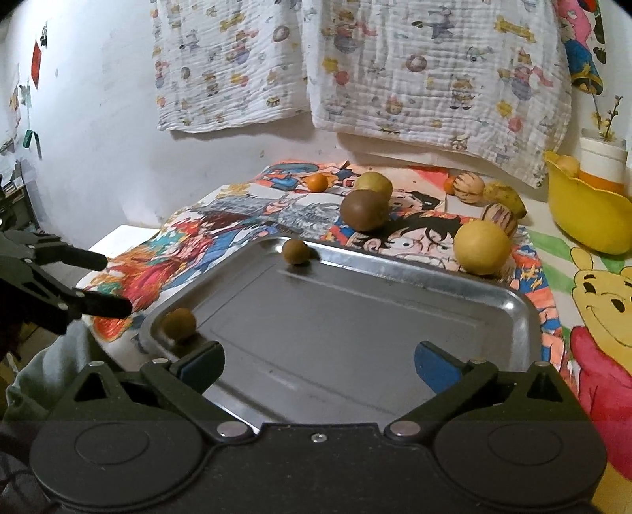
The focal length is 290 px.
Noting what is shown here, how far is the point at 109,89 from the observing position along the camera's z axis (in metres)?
0.737

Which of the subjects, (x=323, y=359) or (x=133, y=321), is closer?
(x=323, y=359)

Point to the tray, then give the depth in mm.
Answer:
(395, 273), 280 mm

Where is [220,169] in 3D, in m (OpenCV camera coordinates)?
(-0.268, -0.278, 0.733)

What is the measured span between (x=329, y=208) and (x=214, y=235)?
16.9 centimetres

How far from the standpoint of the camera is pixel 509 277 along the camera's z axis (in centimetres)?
26.6

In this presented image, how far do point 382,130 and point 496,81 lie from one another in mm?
226

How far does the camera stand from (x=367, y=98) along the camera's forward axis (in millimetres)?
448

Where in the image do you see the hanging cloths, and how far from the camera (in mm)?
(435, 67), 376 mm

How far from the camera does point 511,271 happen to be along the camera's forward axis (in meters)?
0.271

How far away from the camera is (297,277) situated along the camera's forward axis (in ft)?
0.974

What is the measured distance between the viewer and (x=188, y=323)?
223 mm

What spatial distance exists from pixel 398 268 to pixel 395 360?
0.104 m

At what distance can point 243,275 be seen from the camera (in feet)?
1.008

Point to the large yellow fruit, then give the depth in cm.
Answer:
(482, 247), 25.4 cm

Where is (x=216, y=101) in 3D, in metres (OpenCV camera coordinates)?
(-0.252, -0.418, 0.600)

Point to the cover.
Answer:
[593, 301]

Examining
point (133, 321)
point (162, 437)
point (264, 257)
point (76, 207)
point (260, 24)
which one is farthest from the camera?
point (76, 207)

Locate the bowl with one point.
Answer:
(589, 214)

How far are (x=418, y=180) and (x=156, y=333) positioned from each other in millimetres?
479

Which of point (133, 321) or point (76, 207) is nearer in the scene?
point (133, 321)

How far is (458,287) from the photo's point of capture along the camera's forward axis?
250mm
